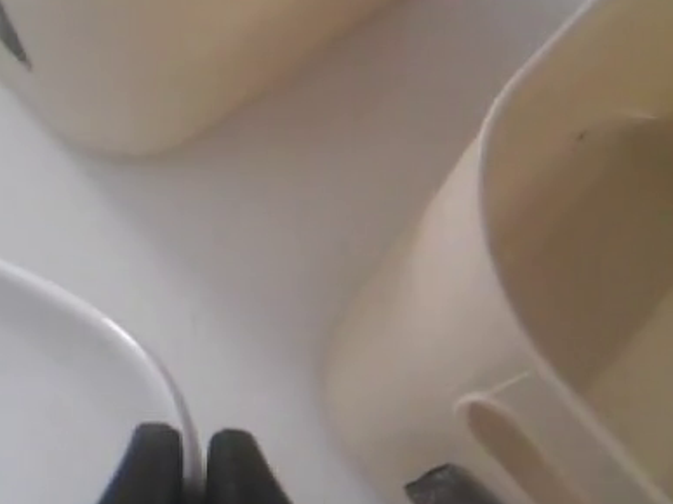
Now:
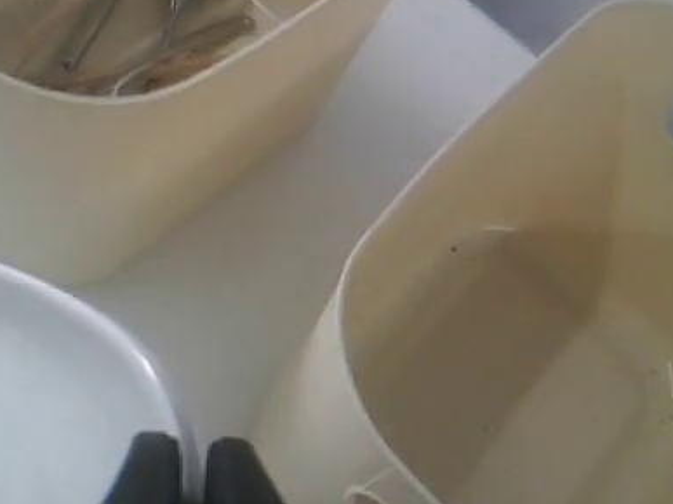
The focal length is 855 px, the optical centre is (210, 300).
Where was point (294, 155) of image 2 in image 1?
[399, 21]
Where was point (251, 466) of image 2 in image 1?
on the gripper
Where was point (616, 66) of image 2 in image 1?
out of view
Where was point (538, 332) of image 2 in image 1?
[671, 239]
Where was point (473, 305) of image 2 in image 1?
[597, 203]
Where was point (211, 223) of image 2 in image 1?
[298, 93]
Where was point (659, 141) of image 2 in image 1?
out of view
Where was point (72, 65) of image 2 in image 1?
out of view
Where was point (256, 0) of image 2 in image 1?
out of view
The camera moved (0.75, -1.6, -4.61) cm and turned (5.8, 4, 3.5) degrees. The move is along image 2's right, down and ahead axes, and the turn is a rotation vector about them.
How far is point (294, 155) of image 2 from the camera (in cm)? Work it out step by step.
Same point in image 1: (399, 21)
Lens distortion: small
Corrected for the turn = (399, 21) rotated by (-5.8, -4, -3.5) degrees = (319, 108)
Disparity in y = 108 − 155 = -47 px
Pixels from centre = 108 − 300 = -192 px
Depth = (focal length × move down − pixels from centre × move ahead) ÷ disparity = (855 × (-1.6) − (-192) × (-4.61)) ÷ (-47) = (-1368 − 885.12) ÷ (-47) = -2253.12 ÷ (-47) = 47.9 cm
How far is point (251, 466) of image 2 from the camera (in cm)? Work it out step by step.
Same point in image 1: it moves with the camera, so can't triangulate
Depth by eye ≈ 11.1 cm
